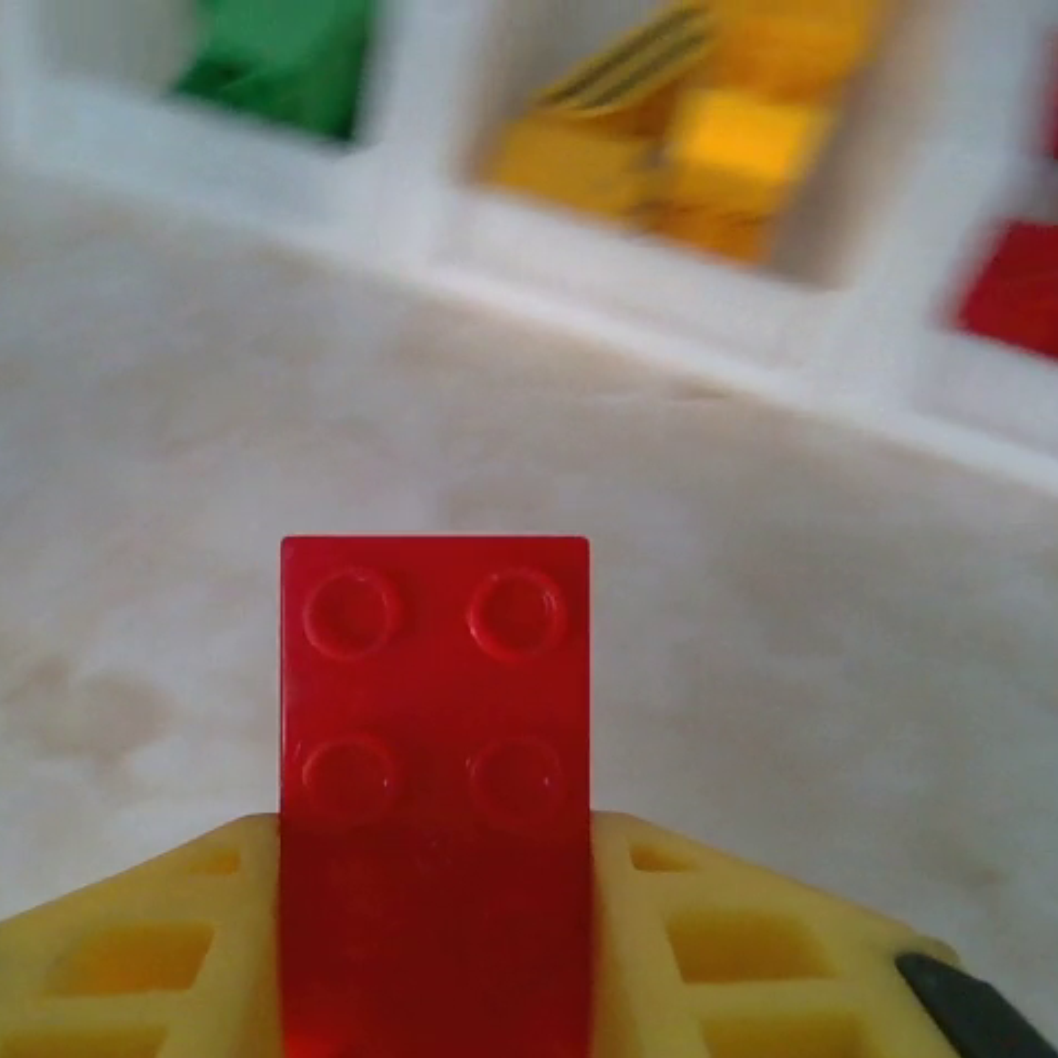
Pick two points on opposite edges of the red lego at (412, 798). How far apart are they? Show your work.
True span: about 2.9 cm
Opposite edges: (281, 798), (588, 798)
Span in the image = 588 - 281 = 307 px
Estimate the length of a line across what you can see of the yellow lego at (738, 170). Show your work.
True span: about 3.6 cm
Opposite edges: (668, 147), (794, 189)
Span in the image = sqrt((794 - 668)^2 + (189 - 147)^2) = 133 px
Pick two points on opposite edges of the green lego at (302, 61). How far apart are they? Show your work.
True span: about 4.3 cm
Opposite edges: (202, 46), (363, 71)
Span in the image = sqrt((363 - 202)^2 + (71 - 46)^2) = 163 px
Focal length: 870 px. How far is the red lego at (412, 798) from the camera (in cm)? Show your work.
Depth = focal length * true span / span in the image = 870 * 2.9 / 307 = 8.2 cm
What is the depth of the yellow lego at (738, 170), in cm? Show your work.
Depth = focal length * true span / span in the image = 870 * 3.6 / 133 = 23.5 cm
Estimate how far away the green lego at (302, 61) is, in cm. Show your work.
Depth = focal length * true span / span in the image = 870 * 4.3 / 163 = 23.0 cm
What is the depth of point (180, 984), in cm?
7.0
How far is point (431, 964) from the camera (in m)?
0.082
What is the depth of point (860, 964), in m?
0.062
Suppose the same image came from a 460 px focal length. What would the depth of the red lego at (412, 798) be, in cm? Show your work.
Depth = focal length * true span / span in the image = 460 * 2.9 / 307 = 4.3 cm
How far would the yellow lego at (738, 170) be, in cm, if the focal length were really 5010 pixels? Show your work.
Depth = focal length * true span / span in the image = 5010 * 3.6 / 133 = 135.6 cm
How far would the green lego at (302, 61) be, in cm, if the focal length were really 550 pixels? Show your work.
Depth = focal length * true span / span in the image = 550 * 4.3 / 163 = 14.5 cm
